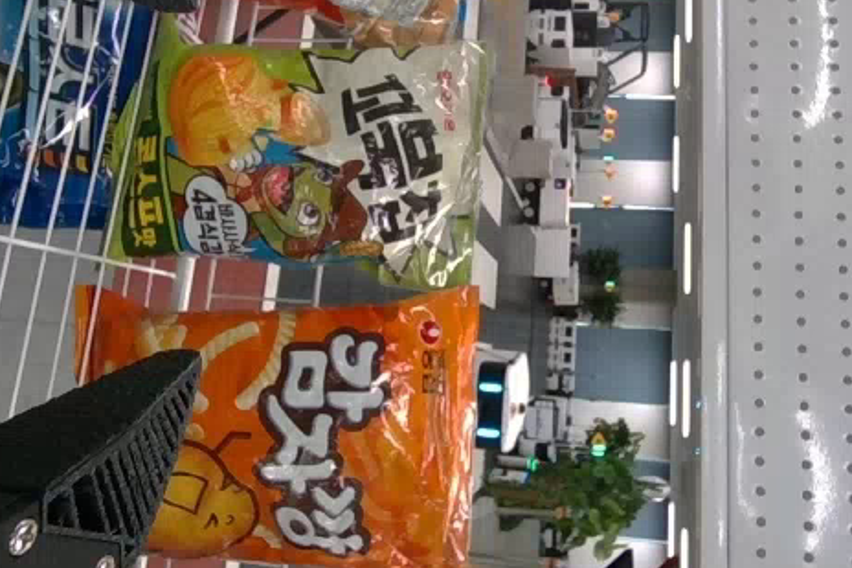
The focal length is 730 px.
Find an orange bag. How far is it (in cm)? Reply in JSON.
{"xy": [327, 453], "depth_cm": 38.5}
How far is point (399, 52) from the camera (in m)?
0.472
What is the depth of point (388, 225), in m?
0.431
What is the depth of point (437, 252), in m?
0.446
